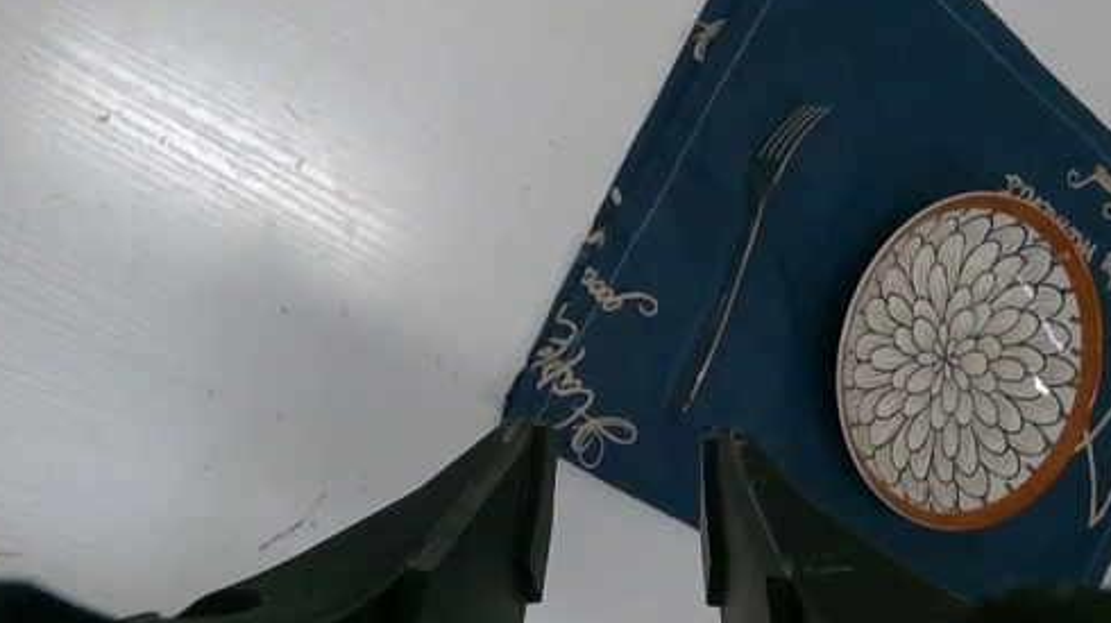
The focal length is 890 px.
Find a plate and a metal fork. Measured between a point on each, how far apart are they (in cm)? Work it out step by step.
Plate: at (971, 325), depth ≈ 56.8 cm
Metal fork: at (772, 159), depth ≈ 50.5 cm
Difference across the image ≈ 16.4 cm
Depth difference = 56.8 − 50.5 = 6.3 cm
Straight-line distance = √(difference across the image² + depth difference²) = √(16.4² + 6.3²) = 17.6 cm
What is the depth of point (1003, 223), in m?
0.546
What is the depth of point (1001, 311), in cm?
57.6
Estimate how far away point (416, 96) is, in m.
0.429
